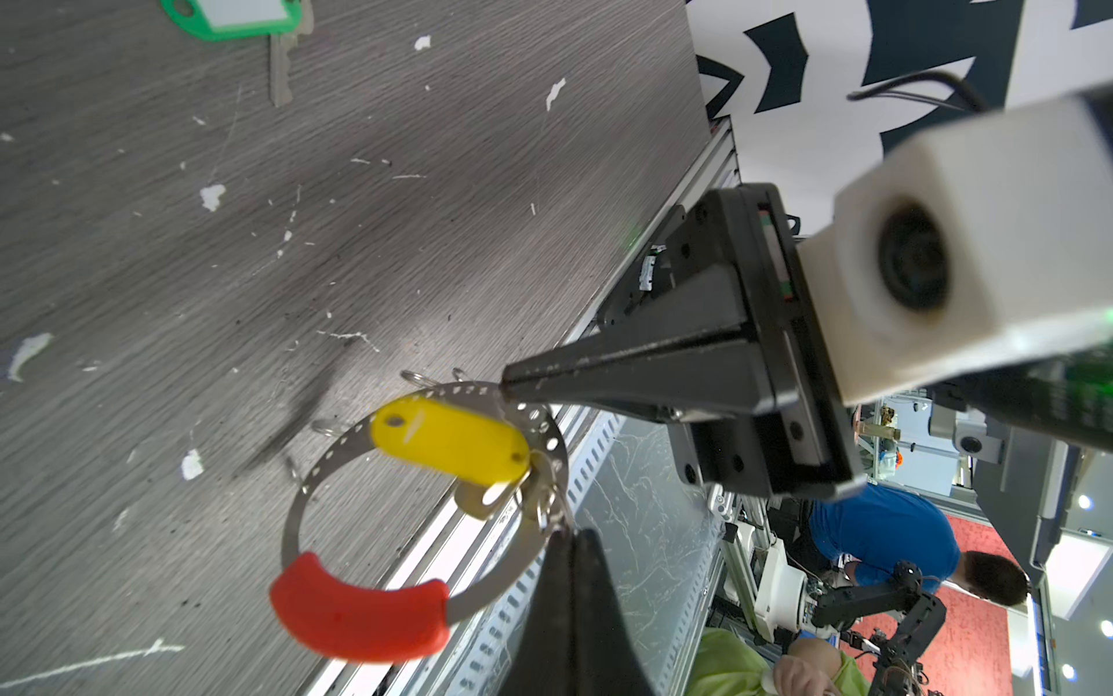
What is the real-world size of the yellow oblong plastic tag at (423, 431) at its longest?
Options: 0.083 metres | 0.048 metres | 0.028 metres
0.048 metres
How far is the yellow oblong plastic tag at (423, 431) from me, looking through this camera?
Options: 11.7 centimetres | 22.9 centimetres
11.7 centimetres
